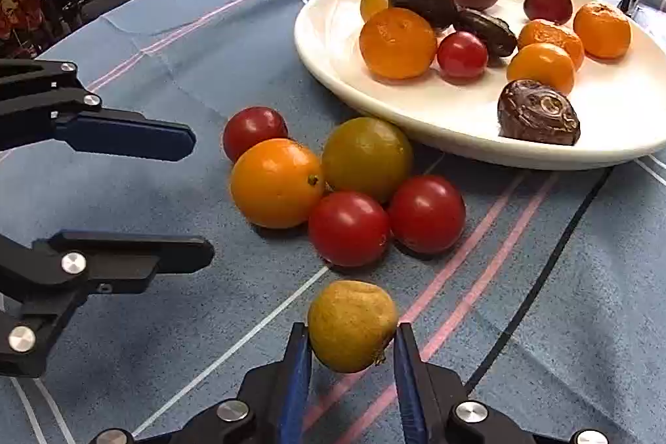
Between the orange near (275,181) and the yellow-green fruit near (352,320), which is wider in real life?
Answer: orange
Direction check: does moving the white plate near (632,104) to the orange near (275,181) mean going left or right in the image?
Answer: left
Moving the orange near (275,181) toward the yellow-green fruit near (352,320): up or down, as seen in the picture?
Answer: down
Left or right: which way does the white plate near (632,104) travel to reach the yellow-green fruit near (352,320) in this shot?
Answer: left
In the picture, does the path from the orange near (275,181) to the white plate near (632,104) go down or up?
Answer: up
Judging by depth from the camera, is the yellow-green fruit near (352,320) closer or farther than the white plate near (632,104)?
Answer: closer
